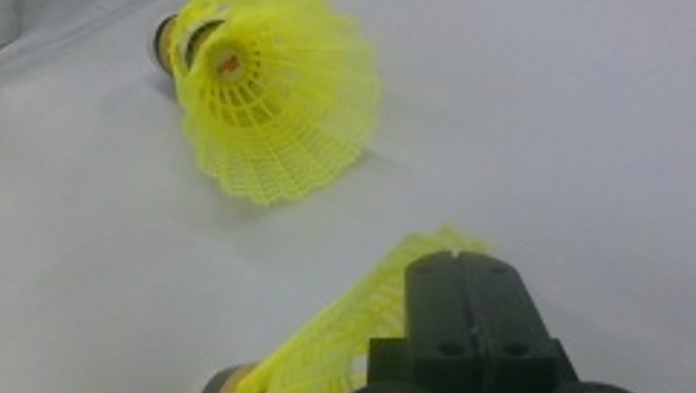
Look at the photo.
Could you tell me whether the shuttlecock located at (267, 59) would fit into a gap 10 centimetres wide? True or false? true
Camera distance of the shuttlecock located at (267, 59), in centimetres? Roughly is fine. It's 23 centimetres away.
